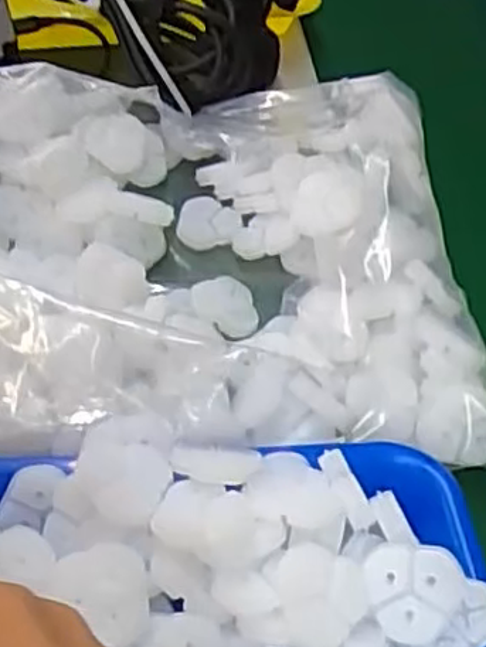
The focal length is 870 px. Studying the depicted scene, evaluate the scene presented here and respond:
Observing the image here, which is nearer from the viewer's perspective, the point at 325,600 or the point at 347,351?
the point at 325,600

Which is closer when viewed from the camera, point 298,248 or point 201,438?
point 201,438

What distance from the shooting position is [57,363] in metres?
0.367

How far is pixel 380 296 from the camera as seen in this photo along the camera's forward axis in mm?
456

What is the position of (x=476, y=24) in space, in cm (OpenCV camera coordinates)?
(30.4, -38.9, 120.7)

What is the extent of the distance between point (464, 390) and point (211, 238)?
0.181 metres

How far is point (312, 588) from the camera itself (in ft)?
1.020

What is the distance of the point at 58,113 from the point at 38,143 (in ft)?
0.067

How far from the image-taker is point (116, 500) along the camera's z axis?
0.321 meters

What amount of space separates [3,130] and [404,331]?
0.258m

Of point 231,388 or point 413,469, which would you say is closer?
point 413,469

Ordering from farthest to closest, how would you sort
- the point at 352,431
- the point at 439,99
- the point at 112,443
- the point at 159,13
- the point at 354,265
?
the point at 439,99 → the point at 159,13 → the point at 354,265 → the point at 352,431 → the point at 112,443

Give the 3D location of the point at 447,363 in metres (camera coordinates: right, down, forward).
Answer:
(0.094, 0.019, 0.411)

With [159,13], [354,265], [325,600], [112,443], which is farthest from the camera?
[159,13]

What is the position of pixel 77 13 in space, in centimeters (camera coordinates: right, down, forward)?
(-10.5, -19.4, 56.4)

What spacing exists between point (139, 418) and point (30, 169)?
0.207 meters

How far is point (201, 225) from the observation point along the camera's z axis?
511 mm

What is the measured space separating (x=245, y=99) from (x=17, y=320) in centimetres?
22.8

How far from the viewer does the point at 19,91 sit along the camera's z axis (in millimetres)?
501

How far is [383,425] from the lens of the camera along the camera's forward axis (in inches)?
15.16

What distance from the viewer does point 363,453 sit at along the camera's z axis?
37.7 cm

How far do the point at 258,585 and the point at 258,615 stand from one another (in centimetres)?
1.0

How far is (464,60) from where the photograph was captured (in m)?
1.269
